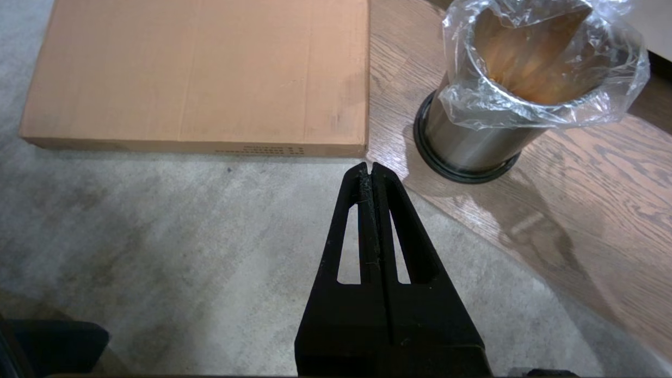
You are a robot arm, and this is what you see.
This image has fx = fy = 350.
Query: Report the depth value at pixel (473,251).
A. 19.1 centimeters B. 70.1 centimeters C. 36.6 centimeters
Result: B
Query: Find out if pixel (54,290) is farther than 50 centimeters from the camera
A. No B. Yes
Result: B
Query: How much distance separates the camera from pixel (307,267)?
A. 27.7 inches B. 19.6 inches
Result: A
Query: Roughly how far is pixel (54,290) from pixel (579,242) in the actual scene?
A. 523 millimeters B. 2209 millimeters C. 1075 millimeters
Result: C
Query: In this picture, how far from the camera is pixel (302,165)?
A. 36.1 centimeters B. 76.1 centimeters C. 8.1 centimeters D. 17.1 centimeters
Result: B
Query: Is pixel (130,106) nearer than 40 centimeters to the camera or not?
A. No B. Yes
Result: A
